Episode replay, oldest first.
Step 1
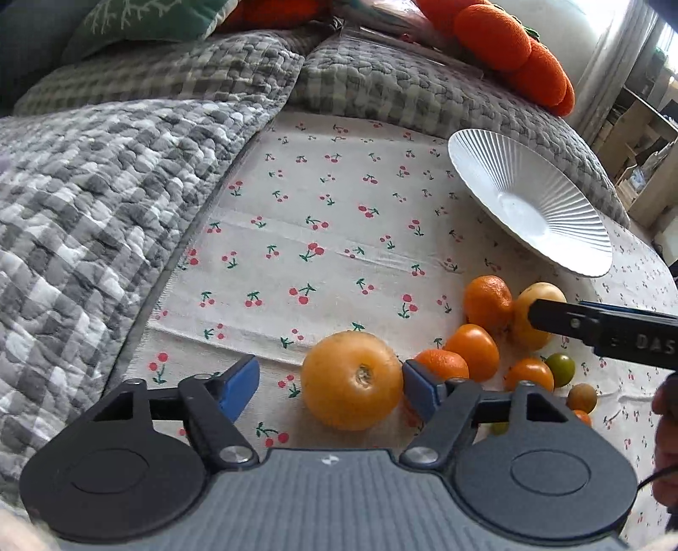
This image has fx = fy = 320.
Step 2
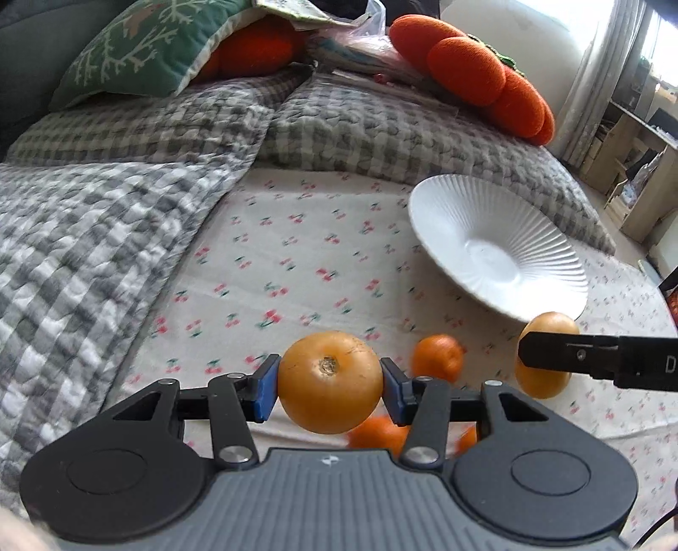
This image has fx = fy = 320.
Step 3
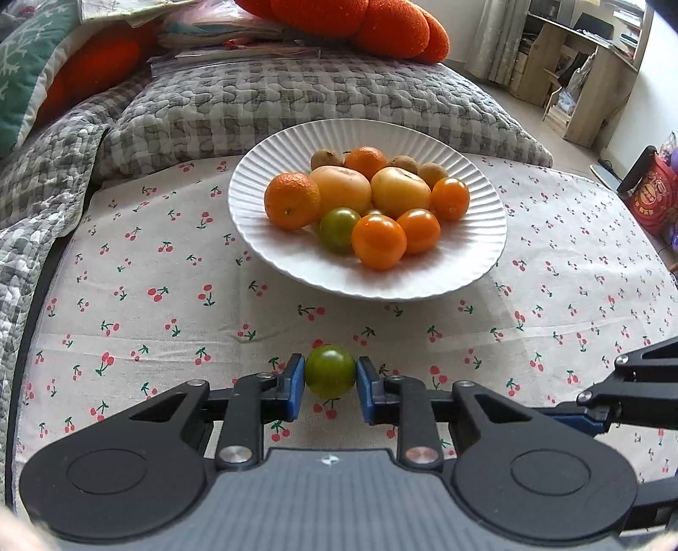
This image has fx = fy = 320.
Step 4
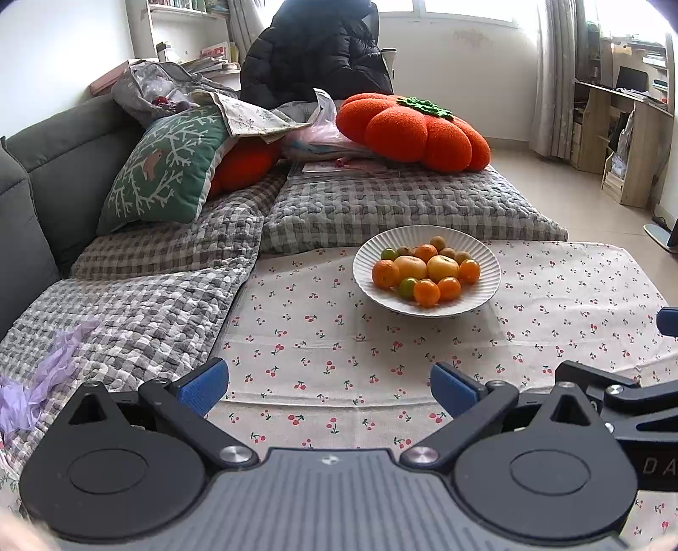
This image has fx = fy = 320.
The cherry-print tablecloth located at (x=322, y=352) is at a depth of 392 millimetres.
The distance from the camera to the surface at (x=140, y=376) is 321 millimetres.
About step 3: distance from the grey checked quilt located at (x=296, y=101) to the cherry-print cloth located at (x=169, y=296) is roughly 234 millimetres
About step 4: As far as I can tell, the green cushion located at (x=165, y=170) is 535 millimetres from the camera.
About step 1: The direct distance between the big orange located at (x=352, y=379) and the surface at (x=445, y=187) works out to 242 millimetres.
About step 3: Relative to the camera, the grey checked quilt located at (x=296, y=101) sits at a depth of 290 millimetres.
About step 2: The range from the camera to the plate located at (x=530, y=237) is 315 millimetres.
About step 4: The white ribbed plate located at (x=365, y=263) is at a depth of 459 millimetres.
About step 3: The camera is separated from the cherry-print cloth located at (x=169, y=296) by 209 millimetres.
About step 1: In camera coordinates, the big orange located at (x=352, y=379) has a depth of 130 millimetres.
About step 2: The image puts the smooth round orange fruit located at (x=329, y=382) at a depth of 123 millimetres.
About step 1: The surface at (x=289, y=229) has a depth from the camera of 232 millimetres.
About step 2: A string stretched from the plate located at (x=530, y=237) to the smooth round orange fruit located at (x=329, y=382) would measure 321 millimetres.
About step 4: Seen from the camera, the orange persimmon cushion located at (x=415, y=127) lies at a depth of 545 millimetres.
